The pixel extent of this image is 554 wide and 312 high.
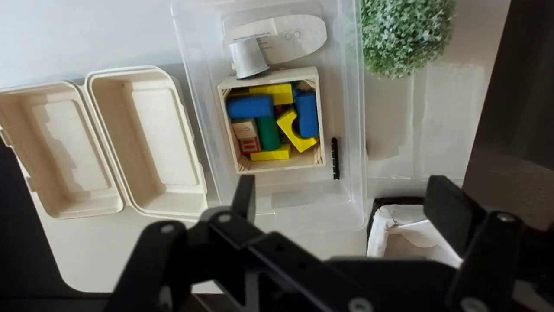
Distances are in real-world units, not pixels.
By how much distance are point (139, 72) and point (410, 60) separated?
34.1cm

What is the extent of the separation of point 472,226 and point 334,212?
0.378 m

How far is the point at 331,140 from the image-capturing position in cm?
51.3

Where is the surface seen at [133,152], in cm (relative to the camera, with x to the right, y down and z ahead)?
(-23.9, -0.8, 51.9)

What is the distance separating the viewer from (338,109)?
0.492m

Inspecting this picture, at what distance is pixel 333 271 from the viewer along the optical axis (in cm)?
7.9

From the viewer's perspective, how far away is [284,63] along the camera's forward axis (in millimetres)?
465

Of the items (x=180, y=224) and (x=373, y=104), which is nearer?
(x=180, y=224)

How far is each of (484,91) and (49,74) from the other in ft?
2.160

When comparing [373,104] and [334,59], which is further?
[373,104]

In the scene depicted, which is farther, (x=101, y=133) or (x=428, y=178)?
(x=428, y=178)

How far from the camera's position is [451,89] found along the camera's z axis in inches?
18.81

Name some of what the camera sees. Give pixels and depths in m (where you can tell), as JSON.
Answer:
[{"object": "blue block", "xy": [249, 106], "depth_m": 0.432}, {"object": "clear bin", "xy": [352, 108]}, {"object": "wooden box", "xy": [281, 164], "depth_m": 0.477}, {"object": "lunch pack", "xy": [162, 138], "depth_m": 0.509}]

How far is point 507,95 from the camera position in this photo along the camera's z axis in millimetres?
1170

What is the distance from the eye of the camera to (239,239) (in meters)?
0.101

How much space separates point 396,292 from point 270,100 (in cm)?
36.9

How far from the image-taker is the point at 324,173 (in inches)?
21.10

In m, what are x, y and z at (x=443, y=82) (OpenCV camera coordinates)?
(0.245, -0.112, 0.474)
